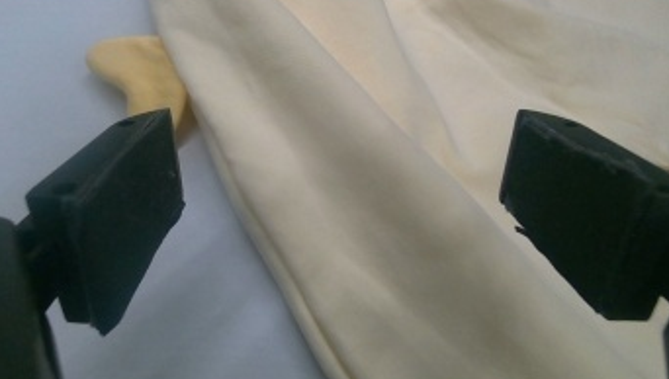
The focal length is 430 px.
the trousers near x=368, y=204 observed depth: 13.5 cm
pixel x=544, y=45 distance to camera: 19.2 cm
pixel x=259, y=372 depth from viewpoint: 12.9 cm
viewer distance to pixel x=446, y=290: 13.0 cm
pixel x=548, y=79 z distance from camera: 18.9 cm
sensor-to-pixel x=306, y=63 distance: 13.8 cm
pixel x=341, y=297 camera range: 13.1 cm
pixel x=100, y=129 range from camera: 14.8 cm
